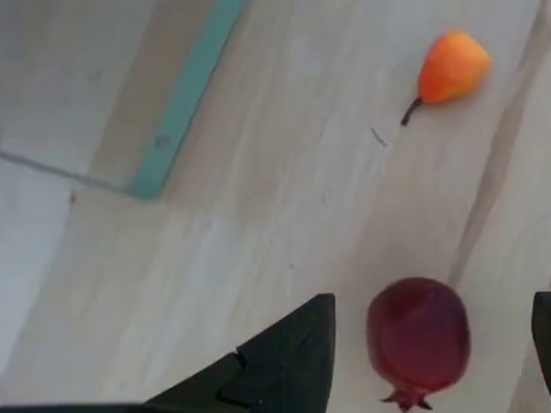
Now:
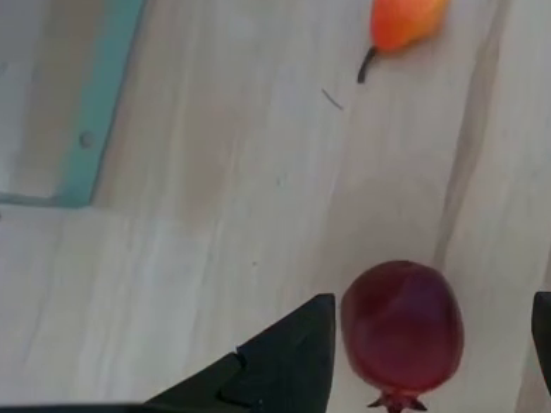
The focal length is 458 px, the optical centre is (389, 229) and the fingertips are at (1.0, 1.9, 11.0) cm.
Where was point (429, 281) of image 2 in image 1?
[447, 296]
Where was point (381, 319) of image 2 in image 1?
[404, 324]
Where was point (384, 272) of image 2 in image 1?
[408, 285]
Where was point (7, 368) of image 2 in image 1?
[56, 343]
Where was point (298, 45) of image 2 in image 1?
[354, 88]
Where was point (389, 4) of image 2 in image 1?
[437, 65]
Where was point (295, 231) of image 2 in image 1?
[332, 243]
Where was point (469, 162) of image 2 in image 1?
[487, 203]
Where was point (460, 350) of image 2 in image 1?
[467, 357]
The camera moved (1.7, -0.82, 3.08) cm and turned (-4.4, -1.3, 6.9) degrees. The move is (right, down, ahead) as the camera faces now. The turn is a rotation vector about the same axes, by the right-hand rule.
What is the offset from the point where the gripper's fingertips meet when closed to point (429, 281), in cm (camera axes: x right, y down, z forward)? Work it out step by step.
Same point in image 1: (447, 296)
Lens distortion: small
With the camera's turn undone = (447, 296) rotated by (4.4, 1.3, -6.9) degrees = (463, 253)
Disparity in x = 463 - 429 = 34 px
Pixels from centre = 463 - 389 = 74 px
Depth = (focal length * move right - pixels from centre * move ahead) / disparity = (458 * 1.7 - 74 * 3.08) / 34 = (778.6 - 227.92) / 34 = 550.68 / 34 = 16.2 cm
Right of the camera = (x - centre x) * depth / focal length = (429 - 389) * 16.2 / 458 = 1.4 cm
Down from the camera = (y - centre y) * depth / focal length = (281 - 229) * 16.2 / 458 = 1.8 cm
From the fingertips = (right, down, depth) - fingertips = (1.4, 1.8, 16.2) - (1.0, 1.9, 11.0) = (0.4, -0.1, 5.2) cm
Between the fingers? no
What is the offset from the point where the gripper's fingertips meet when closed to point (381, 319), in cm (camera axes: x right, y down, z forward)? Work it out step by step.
Same point in image 1: (404, 324)
Lens distortion: small
With the camera's turn undone = (404, 324) rotated by (4.4, 1.3, -6.9) degrees = (423, 285)
Disparity in x = 423 - 381 = 42 px
Pixels from centre = 423 - 389 = 34 px
Depth = (focal length * move right - pixels from centre * move ahead) / disparity = (458 * 1.7 - 34 * 3.08) / 42 = (778.6 - 104.72) / 42 = 673.88 / 42 = 16.0 cm
Right of the camera = (x - centre x) * depth / focal length = (381 - 389) * 16.0 / 458 = -0.3 cm
Down from the camera = (y - centre y) * depth / focal length = (319 - 229) * 16.0 / 458 = 3.1 cm
From the fingertips = (right, down, depth) - fingertips = (-0.3, 3.1, 16.0) - (1.0, 1.9, 11.0) = (-1.3, 1.2, 5.0) cm
Between the fingers? no
